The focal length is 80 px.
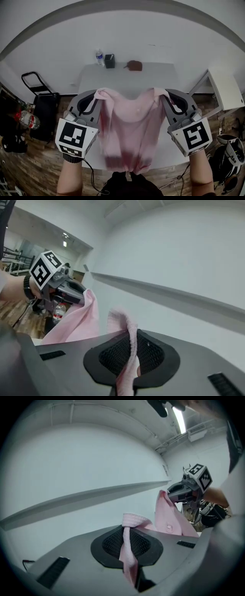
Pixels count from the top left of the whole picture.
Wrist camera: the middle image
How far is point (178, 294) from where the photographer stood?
1.987 ft

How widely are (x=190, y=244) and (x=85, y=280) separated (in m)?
2.229

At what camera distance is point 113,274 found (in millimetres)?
1128

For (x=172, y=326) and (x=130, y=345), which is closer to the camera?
(x=130, y=345)

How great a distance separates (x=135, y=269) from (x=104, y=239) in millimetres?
1949

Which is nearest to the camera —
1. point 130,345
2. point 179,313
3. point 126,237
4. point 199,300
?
point 130,345

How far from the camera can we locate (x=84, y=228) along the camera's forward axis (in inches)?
60.72

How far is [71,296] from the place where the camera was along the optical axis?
231 millimetres

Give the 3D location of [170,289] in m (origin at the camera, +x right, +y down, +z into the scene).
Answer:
(0.403, -0.071, 0.574)

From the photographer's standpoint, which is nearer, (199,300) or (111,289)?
(199,300)

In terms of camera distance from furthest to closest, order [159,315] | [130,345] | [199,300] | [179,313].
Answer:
[159,315] → [179,313] → [199,300] → [130,345]

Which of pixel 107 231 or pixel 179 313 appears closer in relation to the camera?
pixel 179 313

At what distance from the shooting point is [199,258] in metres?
0.391

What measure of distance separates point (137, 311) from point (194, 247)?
876mm

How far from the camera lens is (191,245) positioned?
1.438 feet

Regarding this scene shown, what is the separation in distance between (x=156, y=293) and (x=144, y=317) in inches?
11.56

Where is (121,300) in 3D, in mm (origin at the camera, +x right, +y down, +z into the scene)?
(-11, 44, 1094)

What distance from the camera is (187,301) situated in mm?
535

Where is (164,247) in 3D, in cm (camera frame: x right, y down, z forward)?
(42.6, -52.2, 63.2)

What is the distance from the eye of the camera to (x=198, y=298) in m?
0.428

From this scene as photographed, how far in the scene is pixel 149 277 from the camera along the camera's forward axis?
0.696m

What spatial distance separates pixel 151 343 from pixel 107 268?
1.398 meters

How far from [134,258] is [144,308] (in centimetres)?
62.1
